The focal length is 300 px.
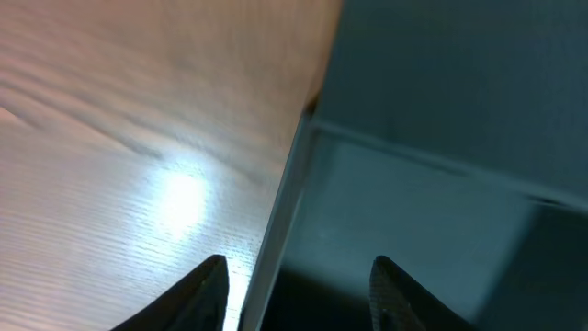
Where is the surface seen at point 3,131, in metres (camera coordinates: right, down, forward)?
(-0.216, -0.026, 0.218)

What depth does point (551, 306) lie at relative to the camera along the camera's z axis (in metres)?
0.203

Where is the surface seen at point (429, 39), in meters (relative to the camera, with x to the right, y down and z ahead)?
(0.074, -0.070, 0.165)

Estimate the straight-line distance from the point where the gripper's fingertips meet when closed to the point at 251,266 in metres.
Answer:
0.169

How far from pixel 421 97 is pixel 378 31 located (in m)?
0.043

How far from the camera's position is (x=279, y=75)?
21.6cm

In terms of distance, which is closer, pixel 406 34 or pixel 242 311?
pixel 406 34

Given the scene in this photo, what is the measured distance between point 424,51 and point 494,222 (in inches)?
6.69

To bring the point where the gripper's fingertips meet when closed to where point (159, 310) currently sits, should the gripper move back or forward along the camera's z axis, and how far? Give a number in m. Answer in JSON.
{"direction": "back", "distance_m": 0.035}

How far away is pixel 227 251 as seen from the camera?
0.248 m

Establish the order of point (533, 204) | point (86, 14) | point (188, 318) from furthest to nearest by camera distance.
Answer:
point (533, 204) > point (86, 14) > point (188, 318)

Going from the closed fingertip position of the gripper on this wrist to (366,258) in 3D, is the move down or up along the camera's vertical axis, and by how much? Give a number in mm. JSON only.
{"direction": "down", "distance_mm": 45}

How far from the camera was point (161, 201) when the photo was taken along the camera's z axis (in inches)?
9.28

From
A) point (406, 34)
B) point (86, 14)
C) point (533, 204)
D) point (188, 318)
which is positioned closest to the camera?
point (188, 318)

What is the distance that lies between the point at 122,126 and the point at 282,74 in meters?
0.125

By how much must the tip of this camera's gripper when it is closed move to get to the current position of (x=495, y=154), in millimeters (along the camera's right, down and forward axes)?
(107, -40, 62)

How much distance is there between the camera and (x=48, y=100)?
0.704 ft

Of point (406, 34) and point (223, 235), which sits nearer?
point (406, 34)

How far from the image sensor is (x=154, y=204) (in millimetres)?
236

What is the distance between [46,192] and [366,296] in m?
0.276

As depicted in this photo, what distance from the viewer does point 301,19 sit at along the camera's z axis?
0.681ft

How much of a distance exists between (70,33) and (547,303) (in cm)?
38.1

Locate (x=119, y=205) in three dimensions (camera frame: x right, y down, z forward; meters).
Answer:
(-0.140, 0.031, 0.235)

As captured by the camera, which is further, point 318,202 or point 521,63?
point 318,202

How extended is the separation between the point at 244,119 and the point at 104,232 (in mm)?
148

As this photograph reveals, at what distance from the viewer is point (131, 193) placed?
23.3 centimetres

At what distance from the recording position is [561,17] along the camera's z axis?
0.610ft
